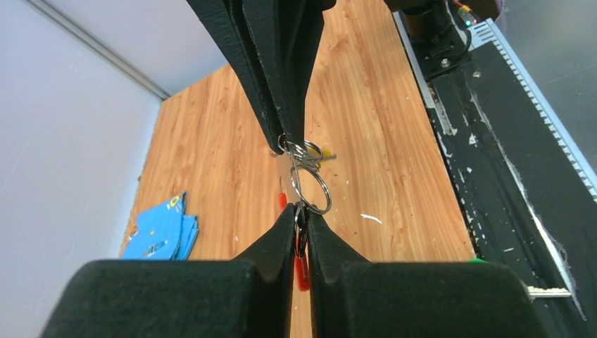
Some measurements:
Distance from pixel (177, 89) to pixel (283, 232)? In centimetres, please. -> It comes to 100 cm.
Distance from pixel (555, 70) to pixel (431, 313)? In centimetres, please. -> It comes to 49 cm.
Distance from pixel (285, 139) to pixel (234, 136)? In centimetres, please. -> It comes to 55 cm.
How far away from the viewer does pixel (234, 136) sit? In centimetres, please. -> I'd estimate 67 cm.
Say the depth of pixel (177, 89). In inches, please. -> The camera is 38 in from pixel (177, 89).
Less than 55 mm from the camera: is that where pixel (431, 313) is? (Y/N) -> Y
